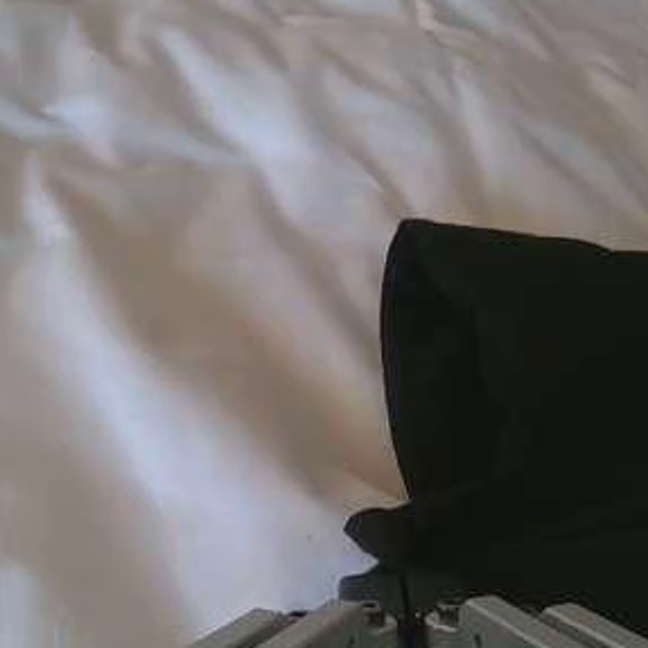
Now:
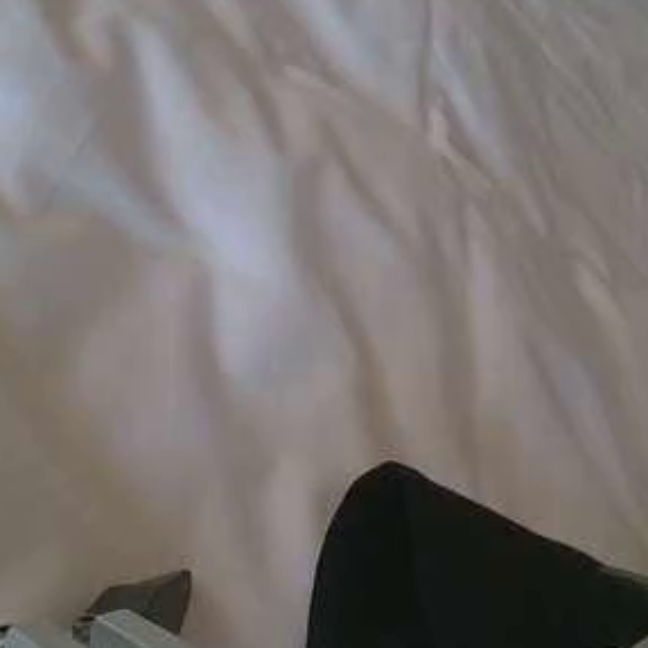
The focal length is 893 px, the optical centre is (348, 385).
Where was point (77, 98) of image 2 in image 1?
[136, 91]
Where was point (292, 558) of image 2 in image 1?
[362, 313]
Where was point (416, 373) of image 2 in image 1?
[430, 179]
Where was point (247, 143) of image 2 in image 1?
[261, 76]
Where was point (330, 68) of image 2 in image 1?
[323, 6]
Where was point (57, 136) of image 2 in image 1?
[130, 118]
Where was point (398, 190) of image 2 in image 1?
[387, 65]
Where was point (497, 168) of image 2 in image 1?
[488, 24]
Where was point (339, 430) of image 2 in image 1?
[378, 230]
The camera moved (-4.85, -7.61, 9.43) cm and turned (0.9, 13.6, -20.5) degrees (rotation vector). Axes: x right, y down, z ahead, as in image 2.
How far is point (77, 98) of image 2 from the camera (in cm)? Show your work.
Match in image 1: (136, 91)
Lens distortion: small
Corrected for the turn = (136, 91) rotated by (-0.9, -13.6, 20.5) degrees = (29, -13)
Parallax in y = -13 - 98 = -111 px
Pixels from centre = -13 - 385 = -398 px
Depth = (focal length × move down - pixels from centre × move ahead) / parallax = (893 × (-7.61) - (-398) × 9.43) / (-111) = (-6795.73 - (-3753.14)) / (-111) = -3042.59 / (-111) = 27.4 cm
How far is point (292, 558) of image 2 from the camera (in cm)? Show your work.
Match in image 1: (362, 313)
Lens distortion: small
Corrected for the turn = (362, 313) rotated by (-0.9, -13.6, 20.5) degrees = (174, 297)
Parallax in y = 297 - 558 = -261 px
Pixels from centre = 297 - 385 = -88 px
Depth = (focal length × move down - pixels from centre × move ahead) / parallax = (893 × (-7.61) - (-88) × 9.43) / (-261) = (-6795.73 - (-829.84)) / (-261) = -5965.89 / (-261) = 22.9 cm
